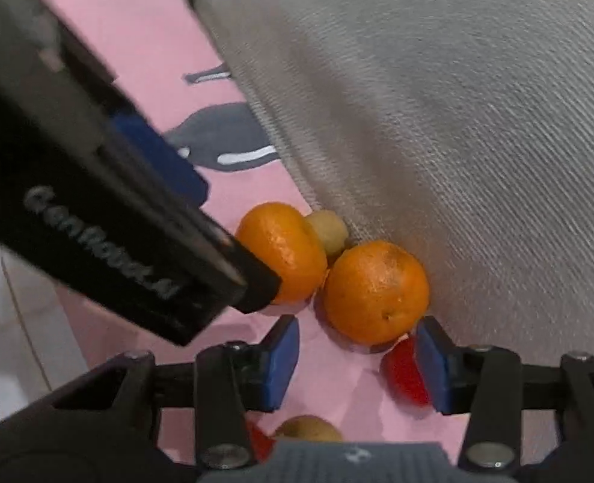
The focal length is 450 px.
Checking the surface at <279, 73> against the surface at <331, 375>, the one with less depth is the surface at <331, 375>.
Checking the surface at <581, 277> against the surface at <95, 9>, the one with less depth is the surface at <581, 277>.
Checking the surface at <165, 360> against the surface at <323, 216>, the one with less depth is the surface at <165, 360>.
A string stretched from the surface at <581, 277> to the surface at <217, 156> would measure 18.6 cm.
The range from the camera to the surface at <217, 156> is 23.9 cm.
